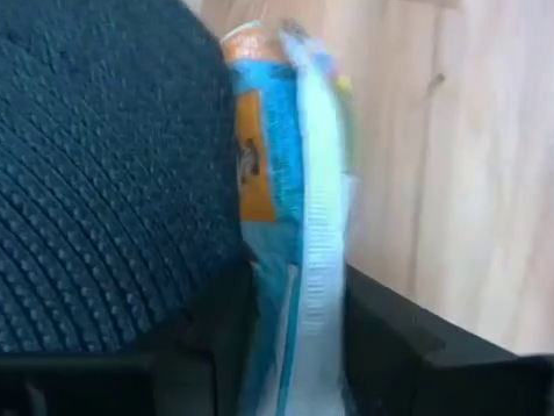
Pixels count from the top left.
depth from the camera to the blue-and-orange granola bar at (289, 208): 90 millimeters
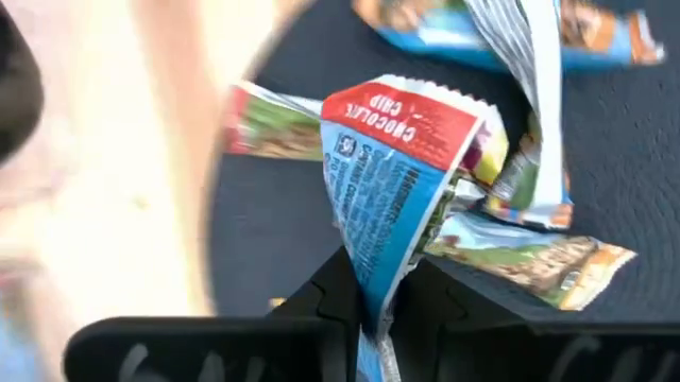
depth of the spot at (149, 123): 205 millimeters
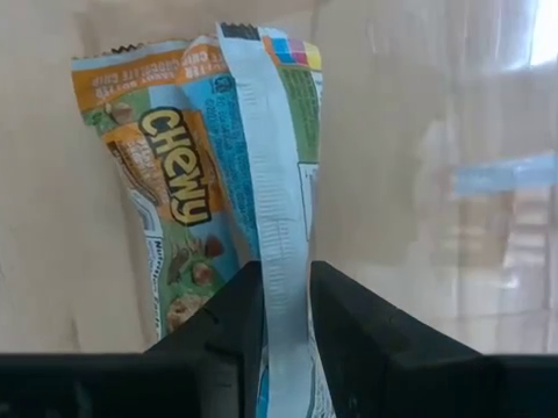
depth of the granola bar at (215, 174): 107 millimeters
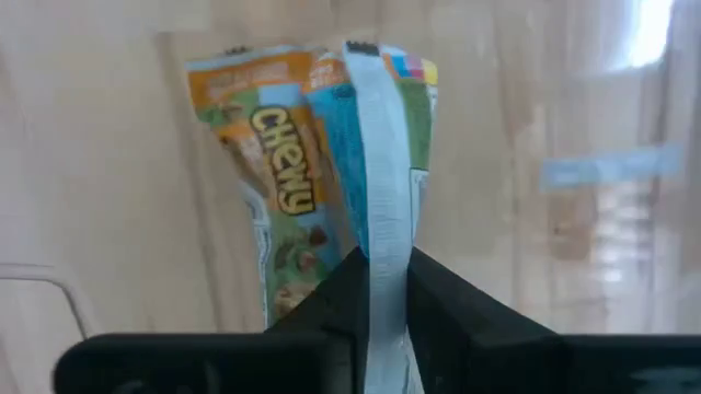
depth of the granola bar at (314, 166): 110 millimeters
